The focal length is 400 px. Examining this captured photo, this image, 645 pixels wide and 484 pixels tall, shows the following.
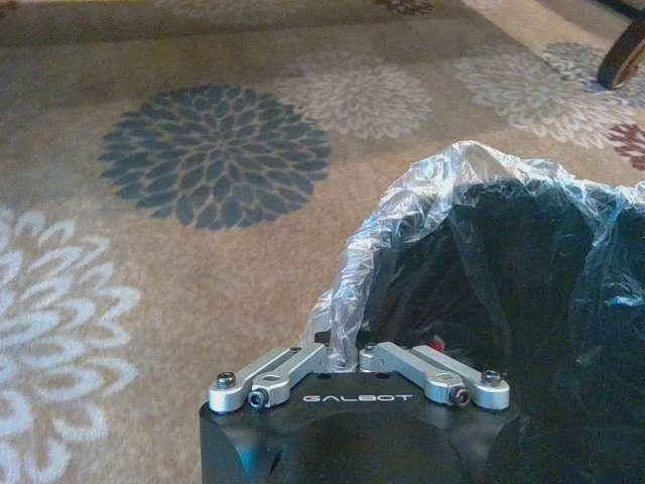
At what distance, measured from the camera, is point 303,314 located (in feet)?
1.676

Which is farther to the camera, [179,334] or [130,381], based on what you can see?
[179,334]

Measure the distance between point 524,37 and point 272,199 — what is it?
3.386 ft

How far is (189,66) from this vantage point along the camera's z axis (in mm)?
825

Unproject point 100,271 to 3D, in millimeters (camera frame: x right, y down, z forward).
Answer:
(-286, 32, 507)

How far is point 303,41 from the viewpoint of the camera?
3.156 feet

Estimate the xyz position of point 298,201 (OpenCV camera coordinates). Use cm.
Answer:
(-3.9, -7.3, 63.3)

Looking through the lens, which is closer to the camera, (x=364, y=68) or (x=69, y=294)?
(x=69, y=294)

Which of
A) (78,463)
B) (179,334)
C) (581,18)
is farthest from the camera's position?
(581,18)

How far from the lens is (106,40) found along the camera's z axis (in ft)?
2.761

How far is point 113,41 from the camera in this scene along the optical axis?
843 mm

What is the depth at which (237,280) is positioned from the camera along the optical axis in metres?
0.527

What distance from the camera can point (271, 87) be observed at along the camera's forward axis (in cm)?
82.1

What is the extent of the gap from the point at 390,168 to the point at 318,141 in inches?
5.55

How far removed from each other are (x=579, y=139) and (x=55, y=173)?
101.5 cm

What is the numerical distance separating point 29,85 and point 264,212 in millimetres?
512

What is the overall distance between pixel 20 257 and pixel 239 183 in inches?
12.12

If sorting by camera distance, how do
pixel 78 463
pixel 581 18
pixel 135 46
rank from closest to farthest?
1. pixel 78 463
2. pixel 135 46
3. pixel 581 18

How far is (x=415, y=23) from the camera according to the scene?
44.25 inches

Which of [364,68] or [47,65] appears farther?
[364,68]

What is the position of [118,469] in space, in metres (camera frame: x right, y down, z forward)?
(-0.198, 0.215, 0.380)

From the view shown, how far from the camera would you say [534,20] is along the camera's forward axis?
4.187 ft

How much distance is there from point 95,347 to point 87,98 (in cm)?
49.7
